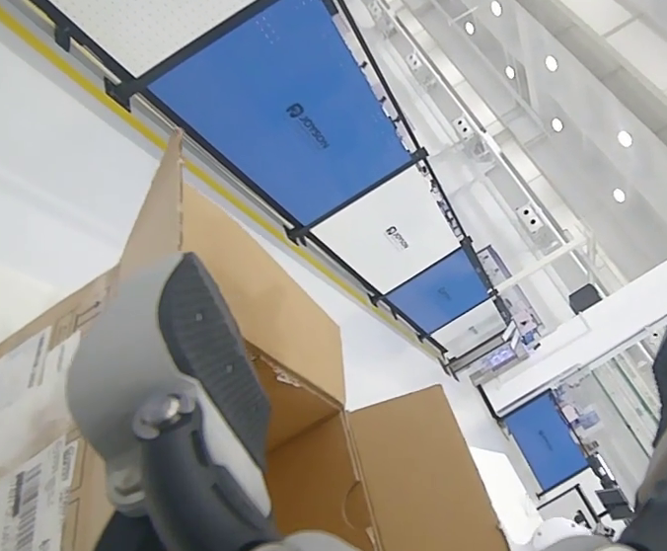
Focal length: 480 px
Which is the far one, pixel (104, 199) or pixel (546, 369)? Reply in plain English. I think pixel (546, 369).
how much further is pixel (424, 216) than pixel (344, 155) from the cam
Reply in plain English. Something like 0.75 m.
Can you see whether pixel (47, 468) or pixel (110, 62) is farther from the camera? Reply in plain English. Pixel (110, 62) is deeper.
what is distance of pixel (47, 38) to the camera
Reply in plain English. 2.20 m.
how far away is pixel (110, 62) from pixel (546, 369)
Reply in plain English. I'd say 7.20 m.
